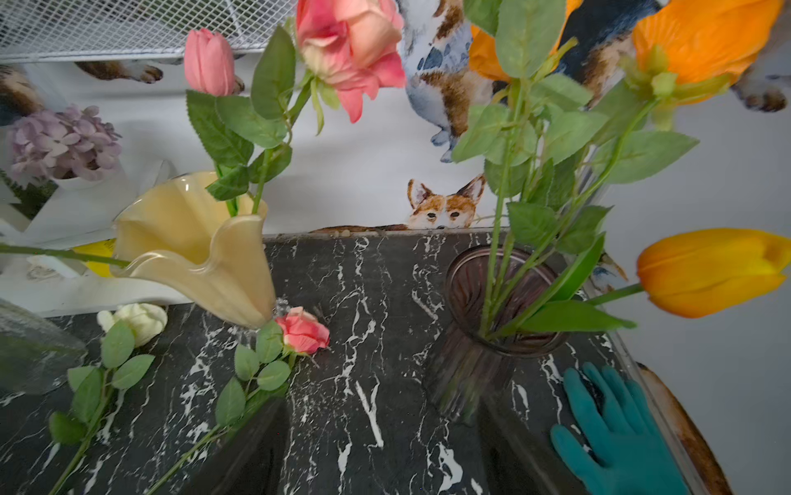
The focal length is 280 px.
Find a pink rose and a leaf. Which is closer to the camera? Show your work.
Pink rose: at (347, 31), depth ≈ 13.9 cm
Leaf: at (273, 76), depth ≈ 16.3 cm
Depths: 13.9 < 16.3
Closer: pink rose
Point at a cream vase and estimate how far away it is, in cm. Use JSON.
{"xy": [196, 250], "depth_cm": 33.5}
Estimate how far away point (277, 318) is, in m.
0.410
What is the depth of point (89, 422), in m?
0.354
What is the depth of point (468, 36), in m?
0.362
